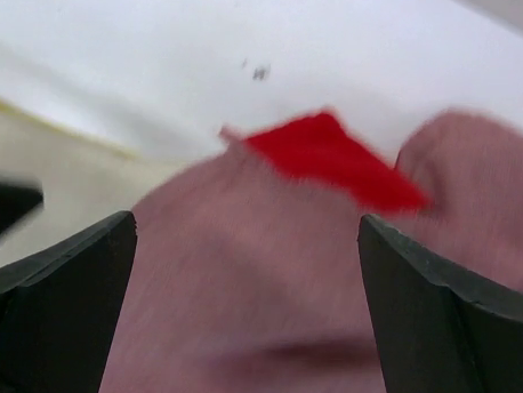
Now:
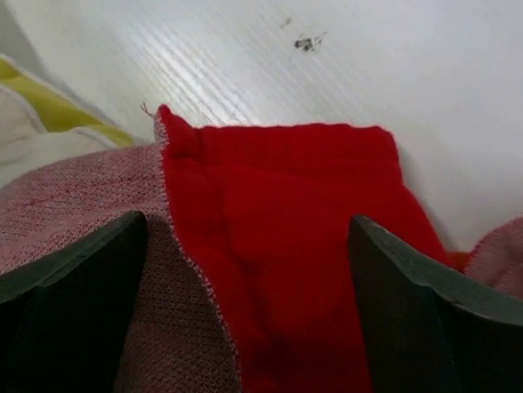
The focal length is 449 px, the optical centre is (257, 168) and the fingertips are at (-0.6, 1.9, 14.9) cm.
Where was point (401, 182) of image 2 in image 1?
[345, 135]
